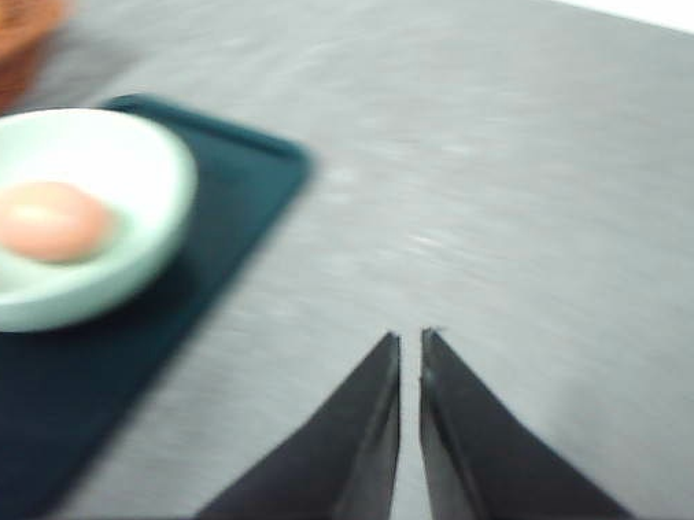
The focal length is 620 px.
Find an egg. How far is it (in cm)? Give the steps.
Location: (45, 221)
Edge pixels: (48, 181), (48, 261)
Span in pixels = 261 - 181 = 80 px
Actual span: about 4.2 cm
Depth = focal length * actual span / span in pixels = 620 * 4.2 / 80 = 32.5 cm
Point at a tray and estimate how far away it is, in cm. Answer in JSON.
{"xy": [45, 395], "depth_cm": 28.7}
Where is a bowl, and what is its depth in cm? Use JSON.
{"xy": [118, 157], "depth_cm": 34.7}
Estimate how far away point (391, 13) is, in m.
0.591
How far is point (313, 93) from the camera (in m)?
0.484
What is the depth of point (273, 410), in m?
0.297
